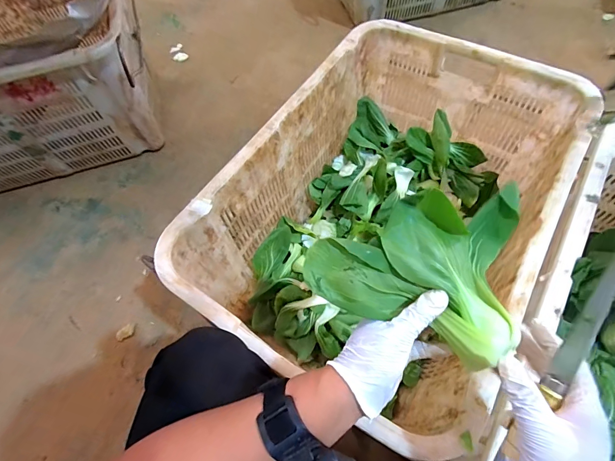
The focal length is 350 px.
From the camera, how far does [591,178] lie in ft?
1.641

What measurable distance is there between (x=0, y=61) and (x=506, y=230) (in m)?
0.963

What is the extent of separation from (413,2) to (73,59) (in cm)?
105.5

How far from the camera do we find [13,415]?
722mm

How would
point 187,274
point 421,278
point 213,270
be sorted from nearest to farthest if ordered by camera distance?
1. point 421,278
2. point 187,274
3. point 213,270

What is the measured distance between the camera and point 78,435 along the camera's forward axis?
2.347ft

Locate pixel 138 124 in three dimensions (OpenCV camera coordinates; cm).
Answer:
(-44.5, -27.8, 91.8)

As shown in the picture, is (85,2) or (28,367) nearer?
(85,2)

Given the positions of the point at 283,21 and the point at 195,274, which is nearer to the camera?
the point at 195,274

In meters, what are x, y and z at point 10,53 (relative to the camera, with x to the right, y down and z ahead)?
(-0.609, -0.364, 0.716)

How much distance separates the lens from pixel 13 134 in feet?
2.740

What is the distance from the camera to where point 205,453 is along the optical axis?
0.913 feet

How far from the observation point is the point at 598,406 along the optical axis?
25.9 cm

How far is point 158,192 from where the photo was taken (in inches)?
39.26

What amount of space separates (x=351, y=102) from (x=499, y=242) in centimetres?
54.8

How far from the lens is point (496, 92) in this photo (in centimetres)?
68.9

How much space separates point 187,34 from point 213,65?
0.929 feet

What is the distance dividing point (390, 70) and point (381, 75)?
0.088ft

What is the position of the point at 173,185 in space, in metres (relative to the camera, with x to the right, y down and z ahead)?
(-0.386, -0.131, 1.009)

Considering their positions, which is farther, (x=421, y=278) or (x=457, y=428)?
(x=457, y=428)

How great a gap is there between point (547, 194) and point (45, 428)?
1012 mm

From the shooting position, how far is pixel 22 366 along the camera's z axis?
761mm

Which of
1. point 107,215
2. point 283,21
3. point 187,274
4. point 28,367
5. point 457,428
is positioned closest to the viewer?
point 457,428
